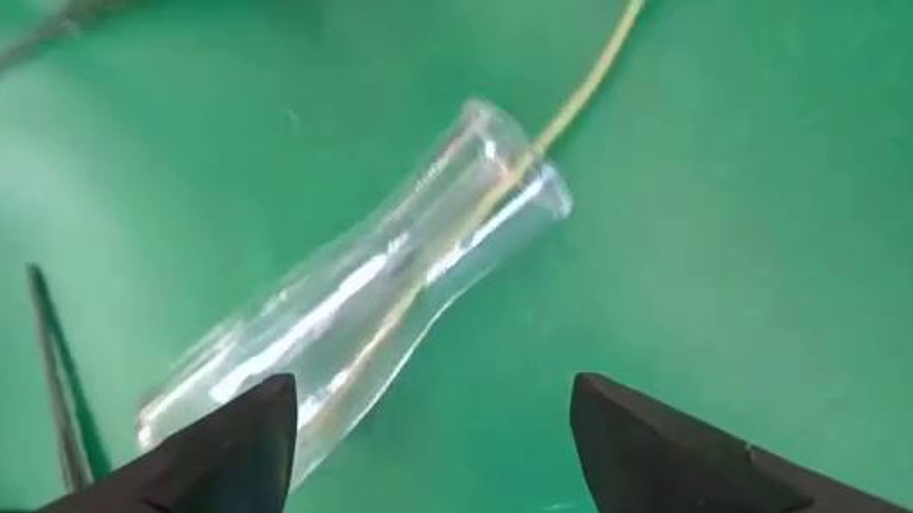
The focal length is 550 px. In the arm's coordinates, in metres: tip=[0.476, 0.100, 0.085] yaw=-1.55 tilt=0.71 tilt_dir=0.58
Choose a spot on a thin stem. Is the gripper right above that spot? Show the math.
Thin stem: at (592, 86)
Spot straight below the gripper: (509, 410)
Offset right in the image ≈ 0.032 m
Offset up in the image ≈ 0.100 m
Image right, in the arm's axes = (cos(yaw), sin(yaw)) = (cos(-1.55), sin(-1.55)) = (0.021, -1.000)
Image up, in the arm's axes = (-sin(yaw), cos(yaw)) = (1.000, 0.021)
Move = offset right * image right + offset up * image up = 0.032 * (0.021, -1.000) + 0.100 * (1.000, 0.021) = (0.101, -0.030) m
Target = tip + move = (0.476, 0.100) + (0.101, -0.030) = (0.577, 0.070) m
Distance to move = sqrt(0.101^2 + (-0.030)^2) = 0.105 m
Lined up (within 0.02 m)? 0.105 >= 0.02, so no
